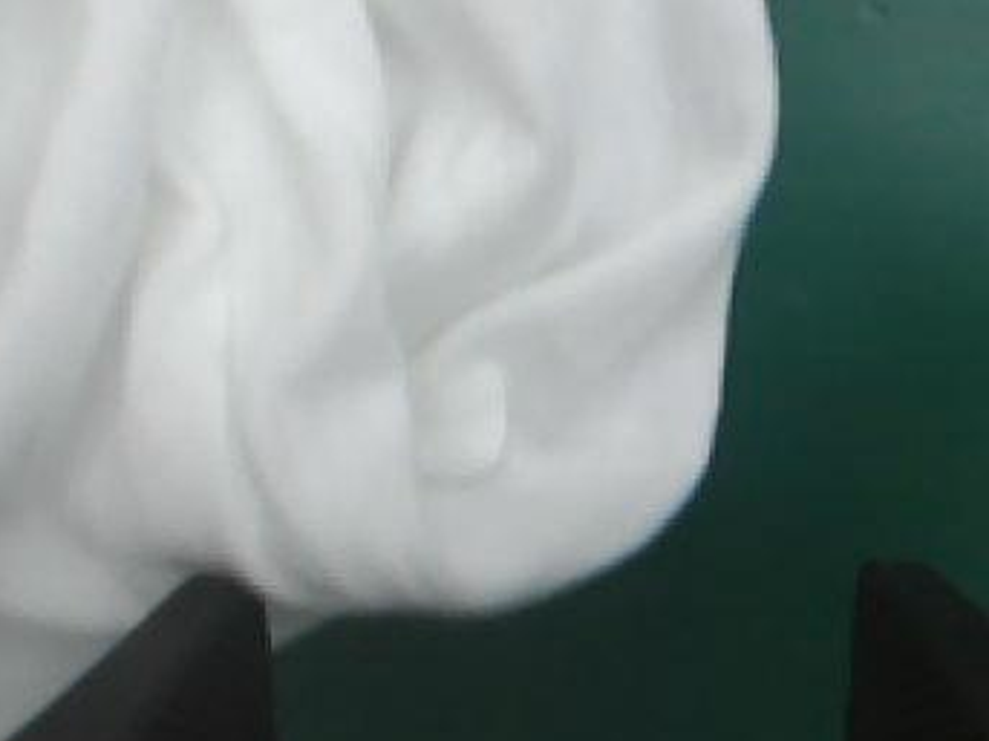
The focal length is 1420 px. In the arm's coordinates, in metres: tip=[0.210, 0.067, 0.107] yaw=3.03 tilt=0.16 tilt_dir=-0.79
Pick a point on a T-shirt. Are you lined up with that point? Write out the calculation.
T-shirt: at (188, 136)
Going straight down, the gripper lands at: (578, 521)
Gap right in the picture ≈ -0.029 m
Gap up in the picture ≈ 0.045 m
Picture right, in the arm's axes = (cos(yaw), sin(yaw)) = (cos(3.03), sin(3.03)) = (-0.994, 0.111)
Picture up, in the arm's axes = (-sin(yaw), cos(yaw)) = (-0.111, -0.994)
Move = gap right × picture right + gap up × picture up = -0.029 × (-0.994, 0.111) + 0.045 × (-0.111, -0.994) = (0.024, -0.048) m
Goal = tip + move = (0.210, 0.067) + (0.024, -0.048) = (0.234, 0.019) m
Length of the move = √(0.024² + (-0.048)²) = 0.054 m
Lined up (within 0.02 m)? 0.054 ≥ 0.02, so no
